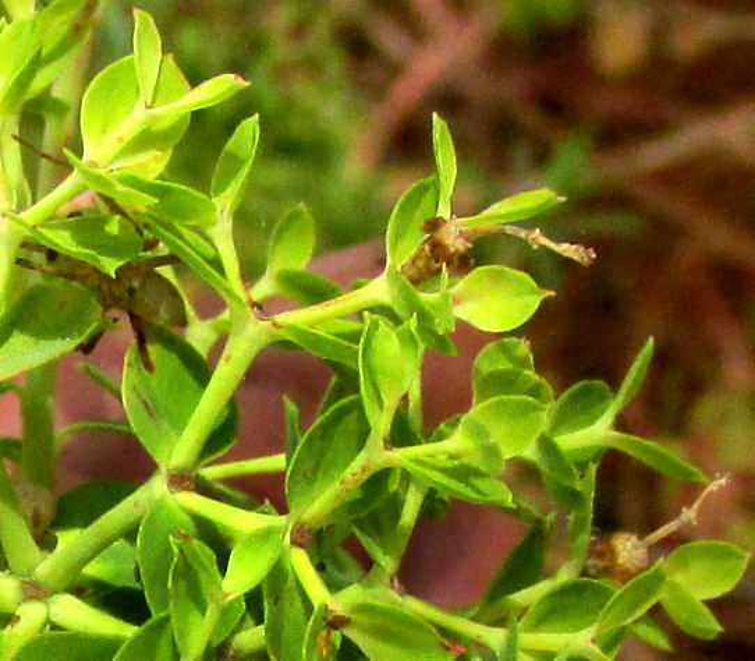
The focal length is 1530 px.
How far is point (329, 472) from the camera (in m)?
0.08
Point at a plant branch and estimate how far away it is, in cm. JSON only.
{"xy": [98, 536], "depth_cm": 7.7}
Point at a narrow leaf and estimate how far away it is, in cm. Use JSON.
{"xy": [443, 165], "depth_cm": 7.6}
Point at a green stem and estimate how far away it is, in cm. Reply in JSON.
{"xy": [492, 632], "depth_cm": 7.9}
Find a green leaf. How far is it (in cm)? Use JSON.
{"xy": [170, 395], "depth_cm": 8.1}
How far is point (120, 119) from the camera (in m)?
0.08
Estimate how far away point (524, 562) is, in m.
0.09
